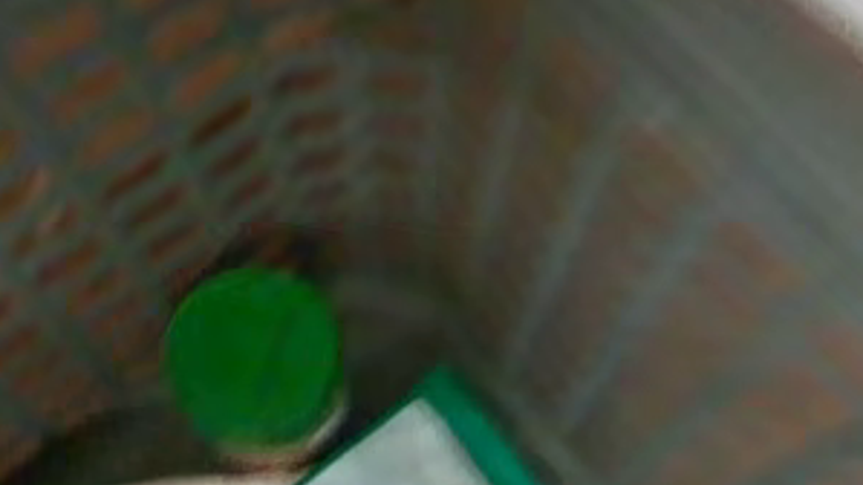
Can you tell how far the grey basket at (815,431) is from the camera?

Roughly 25.1 centimeters

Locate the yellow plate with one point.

No yellow plate in view, so I can't say.

